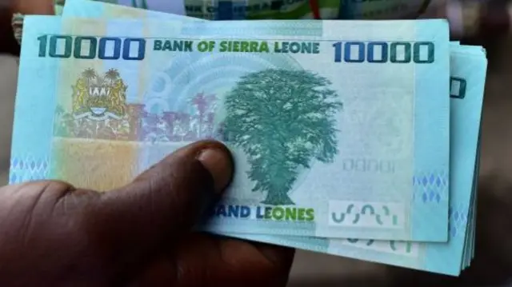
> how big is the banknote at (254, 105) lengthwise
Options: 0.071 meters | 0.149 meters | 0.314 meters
0.149 meters
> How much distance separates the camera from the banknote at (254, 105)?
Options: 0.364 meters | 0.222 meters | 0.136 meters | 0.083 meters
0.364 meters
